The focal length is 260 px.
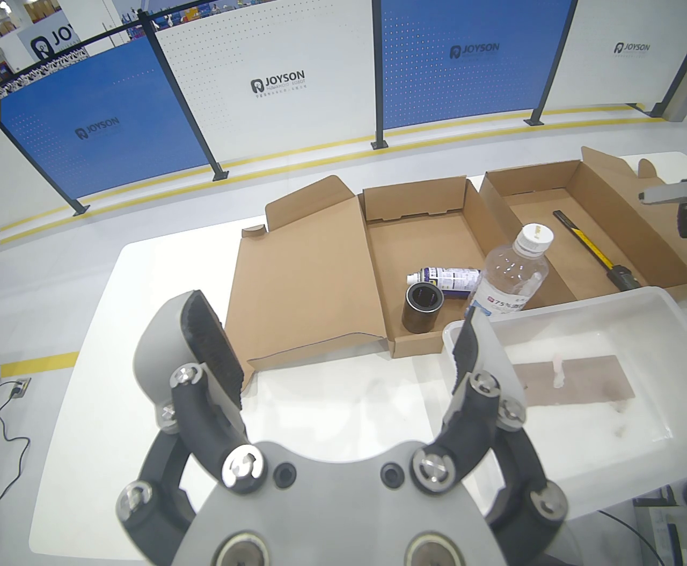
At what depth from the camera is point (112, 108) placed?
1789 mm

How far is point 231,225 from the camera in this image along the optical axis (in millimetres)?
603

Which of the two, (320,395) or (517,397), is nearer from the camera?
(517,397)

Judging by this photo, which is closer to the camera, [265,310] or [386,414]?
[386,414]

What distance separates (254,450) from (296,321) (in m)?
0.344

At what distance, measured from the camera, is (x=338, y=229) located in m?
0.472

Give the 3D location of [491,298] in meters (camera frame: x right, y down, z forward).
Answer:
(0.185, 0.006, 0.311)

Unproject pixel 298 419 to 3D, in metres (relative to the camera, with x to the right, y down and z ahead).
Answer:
(-0.057, 0.174, 0.355)

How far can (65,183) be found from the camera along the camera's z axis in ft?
7.216

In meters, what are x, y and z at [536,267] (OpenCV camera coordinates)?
(0.212, -0.029, 0.270)

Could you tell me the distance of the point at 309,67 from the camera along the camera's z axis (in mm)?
1792

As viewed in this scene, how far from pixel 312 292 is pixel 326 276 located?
0.034m

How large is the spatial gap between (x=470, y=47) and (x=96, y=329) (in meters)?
2.693

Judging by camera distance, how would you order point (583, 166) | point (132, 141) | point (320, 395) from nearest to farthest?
point (320, 395)
point (583, 166)
point (132, 141)

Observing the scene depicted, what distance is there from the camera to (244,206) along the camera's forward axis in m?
2.015

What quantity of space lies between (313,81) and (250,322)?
2184 mm

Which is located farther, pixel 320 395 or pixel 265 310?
pixel 265 310

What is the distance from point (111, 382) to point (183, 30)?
2253 millimetres

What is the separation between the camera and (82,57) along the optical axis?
1.508m

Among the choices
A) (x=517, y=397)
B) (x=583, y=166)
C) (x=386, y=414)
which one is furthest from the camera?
(x=583, y=166)

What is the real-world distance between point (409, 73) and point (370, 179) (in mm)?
859

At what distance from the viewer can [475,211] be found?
0.480 m

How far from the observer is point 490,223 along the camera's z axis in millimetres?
436
